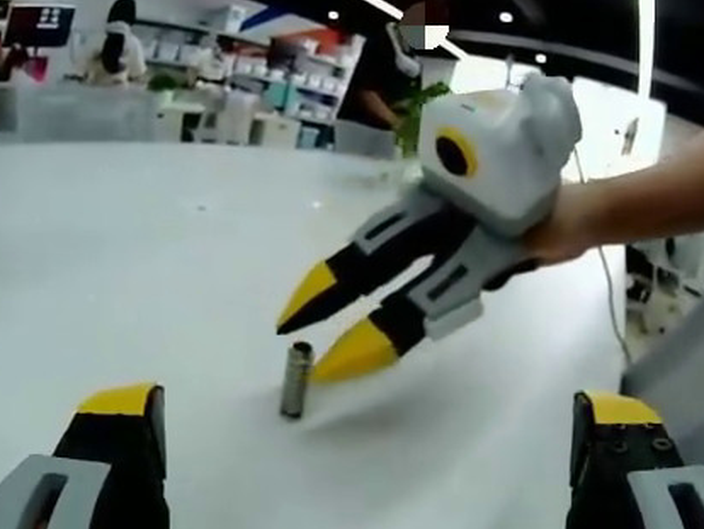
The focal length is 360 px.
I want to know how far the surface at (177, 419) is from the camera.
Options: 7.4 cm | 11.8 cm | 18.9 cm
18.9 cm
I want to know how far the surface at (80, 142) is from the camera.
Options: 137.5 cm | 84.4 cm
84.4 cm
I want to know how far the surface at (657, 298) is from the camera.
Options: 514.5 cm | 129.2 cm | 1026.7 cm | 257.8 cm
257.8 cm
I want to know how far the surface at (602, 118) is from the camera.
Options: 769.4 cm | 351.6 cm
351.6 cm
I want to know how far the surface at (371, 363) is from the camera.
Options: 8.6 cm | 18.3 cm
18.3 cm
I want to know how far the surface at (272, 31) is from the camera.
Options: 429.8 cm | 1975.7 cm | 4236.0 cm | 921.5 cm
429.8 cm
